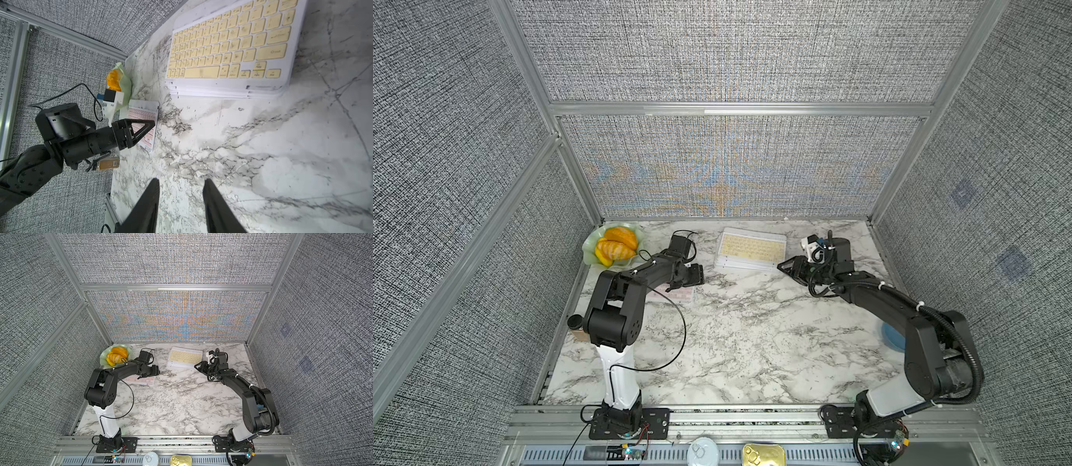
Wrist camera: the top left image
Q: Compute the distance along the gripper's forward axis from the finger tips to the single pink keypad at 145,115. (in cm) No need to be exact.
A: 35 cm.
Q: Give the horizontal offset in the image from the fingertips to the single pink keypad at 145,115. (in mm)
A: 133 mm left, more or less.
